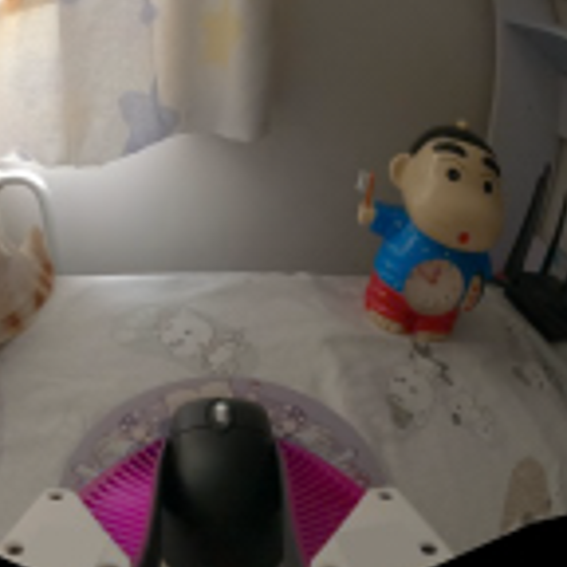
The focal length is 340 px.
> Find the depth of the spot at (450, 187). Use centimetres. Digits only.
26.4
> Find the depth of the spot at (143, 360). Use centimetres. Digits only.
27.1
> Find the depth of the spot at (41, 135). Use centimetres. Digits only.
36.9
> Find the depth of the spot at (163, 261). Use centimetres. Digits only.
64.3
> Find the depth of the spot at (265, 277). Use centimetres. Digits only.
40.6
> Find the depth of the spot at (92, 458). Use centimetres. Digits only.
18.6
